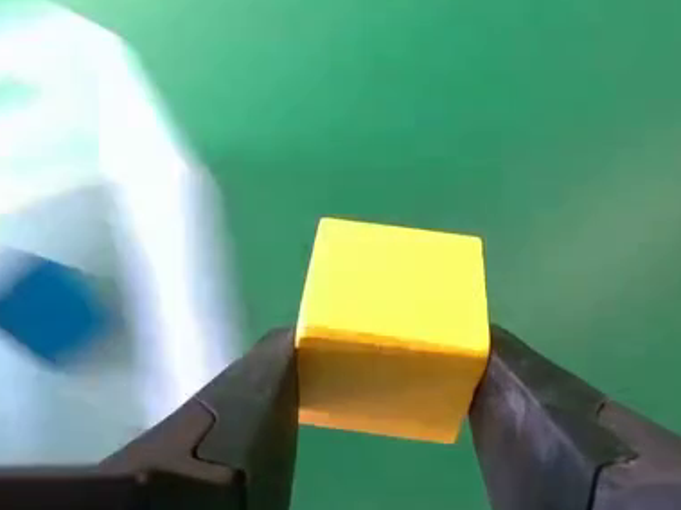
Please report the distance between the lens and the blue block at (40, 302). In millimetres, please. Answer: 216 millimetres
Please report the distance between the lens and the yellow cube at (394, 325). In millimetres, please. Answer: 89 millimetres
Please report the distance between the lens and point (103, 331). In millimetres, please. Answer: 220 millimetres
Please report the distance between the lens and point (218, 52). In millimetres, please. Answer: 235 millimetres
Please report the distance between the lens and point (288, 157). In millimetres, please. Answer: 223 millimetres
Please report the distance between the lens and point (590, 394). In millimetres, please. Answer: 78 millimetres
